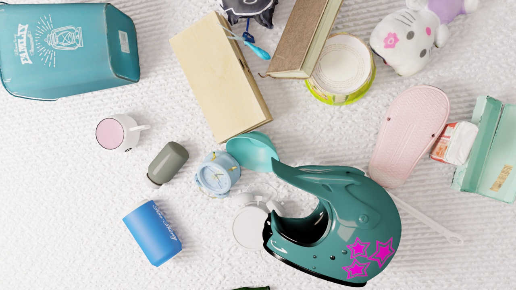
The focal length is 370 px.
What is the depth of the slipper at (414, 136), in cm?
73.5
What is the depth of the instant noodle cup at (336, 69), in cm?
73.0
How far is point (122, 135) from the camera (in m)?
0.805
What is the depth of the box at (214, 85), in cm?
78.8
